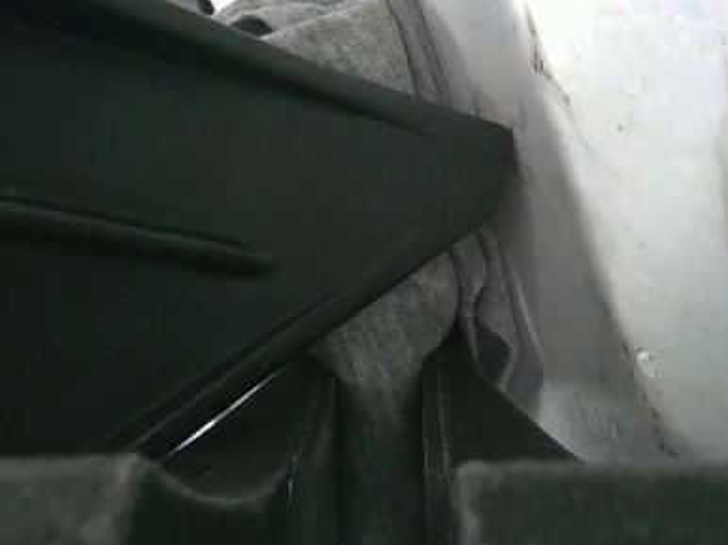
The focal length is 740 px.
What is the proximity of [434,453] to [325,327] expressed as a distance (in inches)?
0.82

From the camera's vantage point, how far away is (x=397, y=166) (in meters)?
0.098

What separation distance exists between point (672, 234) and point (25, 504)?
65mm

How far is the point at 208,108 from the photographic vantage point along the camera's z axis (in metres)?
0.087

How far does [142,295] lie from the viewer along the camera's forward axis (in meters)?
0.085

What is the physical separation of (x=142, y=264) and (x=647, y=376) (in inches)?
2.47

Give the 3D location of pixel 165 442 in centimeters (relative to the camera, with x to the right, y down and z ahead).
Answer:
(-2.2, 1.9, 8.7)

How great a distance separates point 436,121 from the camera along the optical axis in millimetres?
98

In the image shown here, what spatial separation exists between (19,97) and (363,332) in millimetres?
53

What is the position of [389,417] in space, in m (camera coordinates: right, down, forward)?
(0.004, 0.021, 0.110)

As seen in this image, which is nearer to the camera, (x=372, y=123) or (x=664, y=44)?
(x=664, y=44)

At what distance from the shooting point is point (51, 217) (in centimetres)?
8.0

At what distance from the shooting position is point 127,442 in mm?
85

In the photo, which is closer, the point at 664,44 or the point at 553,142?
the point at 664,44

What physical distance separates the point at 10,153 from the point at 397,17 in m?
0.055

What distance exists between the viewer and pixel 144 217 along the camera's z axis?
0.278 ft

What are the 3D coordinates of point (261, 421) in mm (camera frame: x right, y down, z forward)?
(-12, 18, 92)

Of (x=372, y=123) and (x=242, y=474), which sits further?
(x=372, y=123)

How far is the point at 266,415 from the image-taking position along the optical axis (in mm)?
94

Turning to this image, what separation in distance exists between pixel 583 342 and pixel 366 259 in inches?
1.32

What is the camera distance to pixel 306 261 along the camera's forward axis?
94mm
